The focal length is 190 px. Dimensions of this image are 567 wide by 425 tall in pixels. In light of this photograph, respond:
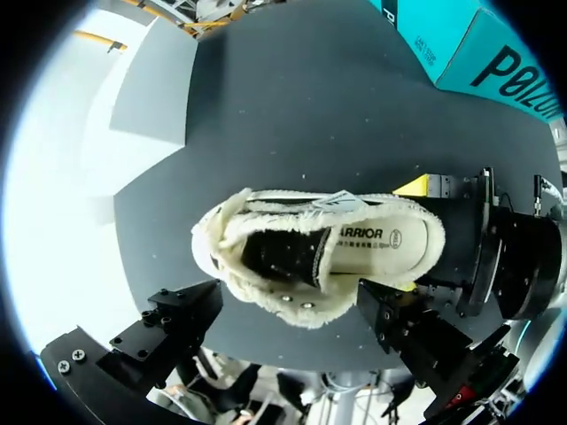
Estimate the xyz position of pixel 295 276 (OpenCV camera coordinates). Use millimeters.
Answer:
(5, 46, 140)

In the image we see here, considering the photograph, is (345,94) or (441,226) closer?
(441,226)

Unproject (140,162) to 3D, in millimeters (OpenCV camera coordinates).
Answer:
(-267, -99, 248)

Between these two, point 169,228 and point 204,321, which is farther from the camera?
point 169,228

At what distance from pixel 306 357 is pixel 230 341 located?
13.4 cm

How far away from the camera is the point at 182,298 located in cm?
7.2

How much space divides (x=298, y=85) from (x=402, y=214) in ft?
0.63

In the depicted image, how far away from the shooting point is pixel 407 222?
0.14 m

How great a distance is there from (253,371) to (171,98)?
1.57 m

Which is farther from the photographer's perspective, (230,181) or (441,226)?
(230,181)

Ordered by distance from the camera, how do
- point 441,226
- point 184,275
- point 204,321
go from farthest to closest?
point 184,275 → point 441,226 → point 204,321

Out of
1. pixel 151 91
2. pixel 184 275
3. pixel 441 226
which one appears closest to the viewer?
pixel 441 226

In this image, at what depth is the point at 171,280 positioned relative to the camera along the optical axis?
0.961 ft

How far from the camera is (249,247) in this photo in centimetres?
15.8

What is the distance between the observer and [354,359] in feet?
0.65

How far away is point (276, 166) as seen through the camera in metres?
0.21

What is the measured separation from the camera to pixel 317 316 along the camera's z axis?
0.360 ft

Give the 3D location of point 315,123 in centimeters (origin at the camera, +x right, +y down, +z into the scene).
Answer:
(3.1, -10.7, 19.2)

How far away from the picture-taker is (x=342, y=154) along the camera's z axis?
0.19 meters

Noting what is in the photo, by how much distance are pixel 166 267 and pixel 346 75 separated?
42.3 centimetres

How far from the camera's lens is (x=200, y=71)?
0.787ft

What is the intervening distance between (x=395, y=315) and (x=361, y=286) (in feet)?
0.11

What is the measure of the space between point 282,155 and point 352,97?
0.11 meters
